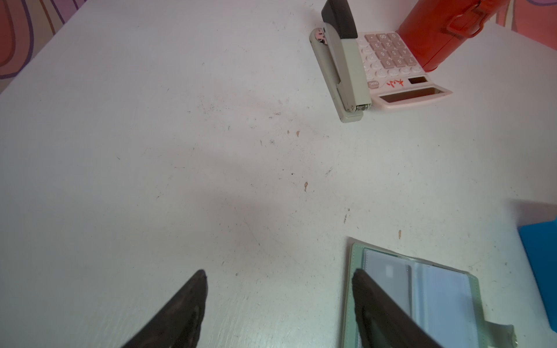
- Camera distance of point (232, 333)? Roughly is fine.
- approximately 17 centimetres
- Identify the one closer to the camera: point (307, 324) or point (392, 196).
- point (307, 324)
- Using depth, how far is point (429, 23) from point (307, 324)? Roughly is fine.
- approximately 39 centimetres
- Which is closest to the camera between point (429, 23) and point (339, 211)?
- point (339, 211)
